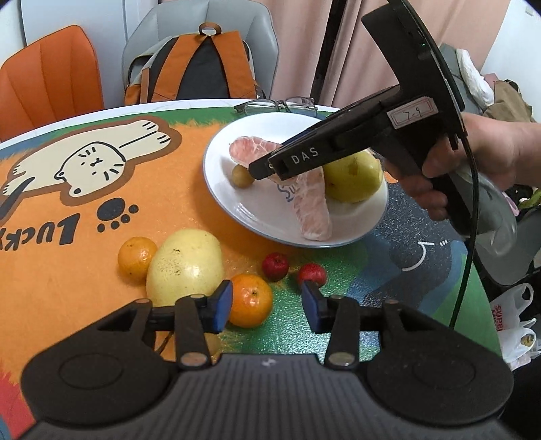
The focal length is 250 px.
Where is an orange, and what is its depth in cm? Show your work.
Pixel: (251, 305)
Endpoints: (249, 328), (253, 274)
Apparent span = sqrt((253 - 249)^2 + (328 - 274)^2) = 54 px
Actual span ≈ 4.2 cm
Depth = focal length * actual span / apparent span = 250 * 4.2 / 54 = 19.4 cm
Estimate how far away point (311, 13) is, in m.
1.00
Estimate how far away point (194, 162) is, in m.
0.30
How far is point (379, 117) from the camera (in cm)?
13.1
